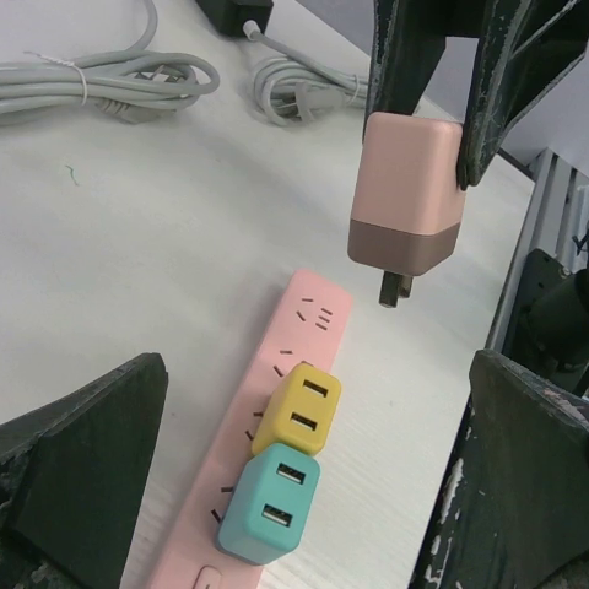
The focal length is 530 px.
Query: Would the teal plug at pixel (268, 512) lead if the pink socket strip at pixel (307, 324) and the teal plug at pixel (268, 512) got reeled in toward the camera together?
A. yes
B. no
Result: A
Query: If a printer prints this photo starting from its bottom edge, which of the teal plug at pixel (268, 512) or the yellow plug at pixel (303, 401) gets printed first?
A. the yellow plug
B. the teal plug
Result: B
Query: If a portrait-mode effect kept the foreground crisp and blurred the background, which of the pink socket strip at pixel (307, 324) or the teal plug at pixel (268, 512) would end up sharper?
A. the pink socket strip
B. the teal plug
Result: B
Query: If this photo were rotated 180 degrees, which would then sit nearer the top edge, the yellow plug at pixel (303, 401) or the teal plug at pixel (268, 512)?
A. the yellow plug
B. the teal plug
Result: B
